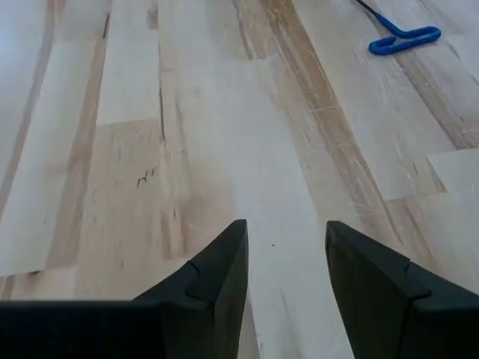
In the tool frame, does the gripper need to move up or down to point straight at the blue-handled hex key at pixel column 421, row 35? Up
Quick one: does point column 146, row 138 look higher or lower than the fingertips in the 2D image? Higher
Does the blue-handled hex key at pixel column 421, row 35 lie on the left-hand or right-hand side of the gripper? Right
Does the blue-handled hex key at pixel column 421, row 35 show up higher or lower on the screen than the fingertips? Higher
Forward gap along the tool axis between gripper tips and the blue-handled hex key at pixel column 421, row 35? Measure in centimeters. 23.7 cm
